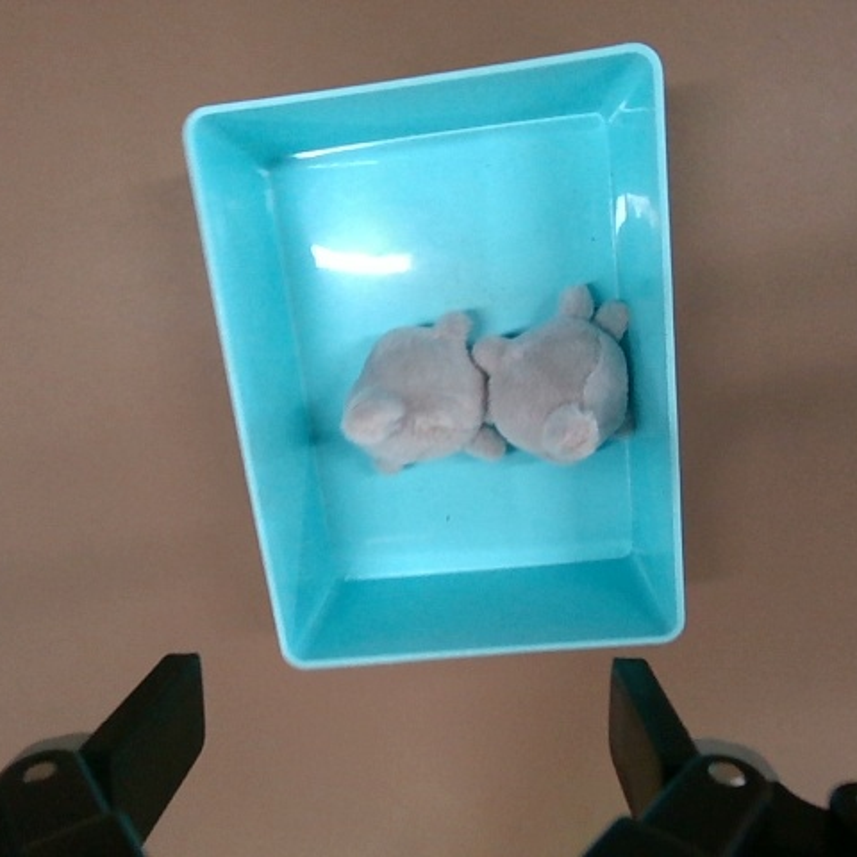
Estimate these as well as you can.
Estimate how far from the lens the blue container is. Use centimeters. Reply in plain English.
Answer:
From the look of it, the blue container is 43.8 cm from the camera.
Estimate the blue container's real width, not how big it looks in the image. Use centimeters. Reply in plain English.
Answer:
The width across the blue container works out to 24.4 cm.
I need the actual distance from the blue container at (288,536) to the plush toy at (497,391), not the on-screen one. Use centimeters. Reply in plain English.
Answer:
A string stretched from the blue container to the plush toy would measure 16.0 cm.
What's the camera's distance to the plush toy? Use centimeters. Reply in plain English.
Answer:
The plush toy has a depth from the camera of 42.9 cm.
